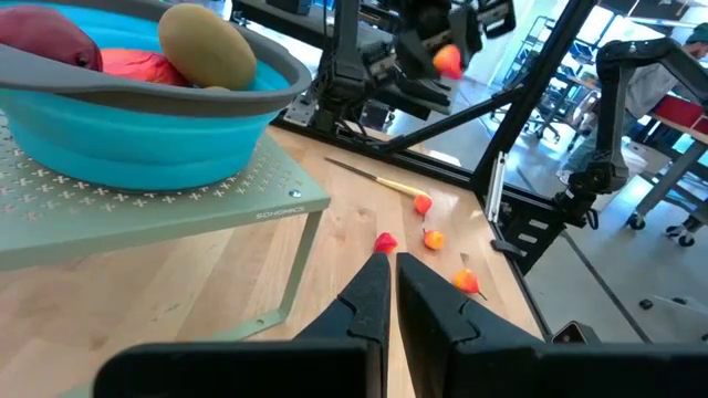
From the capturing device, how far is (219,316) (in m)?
0.34

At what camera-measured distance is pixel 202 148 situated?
200 mm

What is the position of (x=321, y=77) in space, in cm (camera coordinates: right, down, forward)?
(-7.1, -25.1, 71.7)

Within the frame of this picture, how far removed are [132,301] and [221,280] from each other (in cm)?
8.3

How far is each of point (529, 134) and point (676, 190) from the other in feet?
5.77

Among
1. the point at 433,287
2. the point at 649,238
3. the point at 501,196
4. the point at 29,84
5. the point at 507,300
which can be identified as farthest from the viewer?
the point at 649,238

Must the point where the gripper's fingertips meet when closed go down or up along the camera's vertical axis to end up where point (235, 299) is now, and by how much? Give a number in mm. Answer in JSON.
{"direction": "down", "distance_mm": 80}

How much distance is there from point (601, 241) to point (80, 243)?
373.6 cm

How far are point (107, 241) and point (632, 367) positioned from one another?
0.718 ft

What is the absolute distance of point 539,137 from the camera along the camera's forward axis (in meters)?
4.73

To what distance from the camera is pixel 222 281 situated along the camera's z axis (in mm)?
380

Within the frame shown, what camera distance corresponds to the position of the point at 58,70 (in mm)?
135

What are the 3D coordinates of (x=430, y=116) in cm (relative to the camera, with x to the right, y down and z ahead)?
(23.2, -27.0, 112.0)

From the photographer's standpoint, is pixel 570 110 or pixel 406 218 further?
pixel 570 110

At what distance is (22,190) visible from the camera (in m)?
0.19

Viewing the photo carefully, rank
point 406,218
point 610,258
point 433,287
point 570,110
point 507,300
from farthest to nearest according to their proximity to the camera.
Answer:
point 570,110, point 610,258, point 406,218, point 507,300, point 433,287

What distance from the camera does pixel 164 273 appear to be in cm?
36.4

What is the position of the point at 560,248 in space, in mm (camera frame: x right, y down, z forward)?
(1579, 351, 2760)

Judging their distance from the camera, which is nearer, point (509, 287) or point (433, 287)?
point (433, 287)

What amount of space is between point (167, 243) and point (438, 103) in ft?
2.99

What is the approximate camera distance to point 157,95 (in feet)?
0.51

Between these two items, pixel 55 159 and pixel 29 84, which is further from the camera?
pixel 55 159

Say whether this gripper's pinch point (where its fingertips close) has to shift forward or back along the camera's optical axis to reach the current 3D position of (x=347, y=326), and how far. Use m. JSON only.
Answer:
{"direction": "back", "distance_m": 0.046}

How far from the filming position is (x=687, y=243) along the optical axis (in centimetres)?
370.9

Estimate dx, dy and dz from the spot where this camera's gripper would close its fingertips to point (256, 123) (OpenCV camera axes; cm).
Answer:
(-6.9, -6.6, 10.1)

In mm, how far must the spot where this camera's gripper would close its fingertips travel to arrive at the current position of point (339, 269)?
353
